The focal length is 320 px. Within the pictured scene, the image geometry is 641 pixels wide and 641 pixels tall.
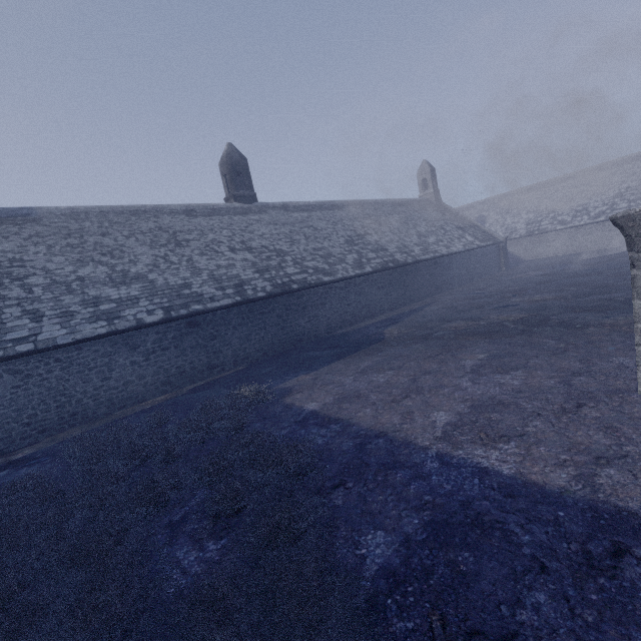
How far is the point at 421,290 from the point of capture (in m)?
23.4

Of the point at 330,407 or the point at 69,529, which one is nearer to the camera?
the point at 69,529

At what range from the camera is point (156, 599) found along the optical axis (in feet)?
11.6

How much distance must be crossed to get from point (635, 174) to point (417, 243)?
27377 mm

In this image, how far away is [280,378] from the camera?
11.6m

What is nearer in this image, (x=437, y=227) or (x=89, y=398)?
(x=89, y=398)

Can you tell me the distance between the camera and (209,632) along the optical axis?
118 inches

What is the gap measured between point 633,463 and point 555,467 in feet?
3.07

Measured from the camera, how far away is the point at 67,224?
49.3ft

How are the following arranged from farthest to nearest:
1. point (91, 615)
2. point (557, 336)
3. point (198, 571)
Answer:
point (557, 336)
point (198, 571)
point (91, 615)

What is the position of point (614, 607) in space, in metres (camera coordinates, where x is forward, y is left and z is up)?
(2.80, -2.57, -2.51)

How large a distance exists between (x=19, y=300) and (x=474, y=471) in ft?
47.9

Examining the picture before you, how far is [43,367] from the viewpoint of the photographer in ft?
33.9

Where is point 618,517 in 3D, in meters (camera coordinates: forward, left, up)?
(3.62, -3.36, -2.22)

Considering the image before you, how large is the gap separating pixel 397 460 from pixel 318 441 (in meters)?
1.78

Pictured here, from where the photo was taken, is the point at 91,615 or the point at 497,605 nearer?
the point at 497,605

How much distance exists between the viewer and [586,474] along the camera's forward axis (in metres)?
4.32

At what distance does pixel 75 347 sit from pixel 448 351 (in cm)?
1257

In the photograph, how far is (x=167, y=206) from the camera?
1870 cm

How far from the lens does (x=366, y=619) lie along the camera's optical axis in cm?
283

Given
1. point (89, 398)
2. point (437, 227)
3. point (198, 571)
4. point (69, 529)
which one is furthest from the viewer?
point (437, 227)

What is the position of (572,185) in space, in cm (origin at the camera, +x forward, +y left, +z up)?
(3750, -2947, 1576)

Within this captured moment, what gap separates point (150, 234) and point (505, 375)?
1662 cm
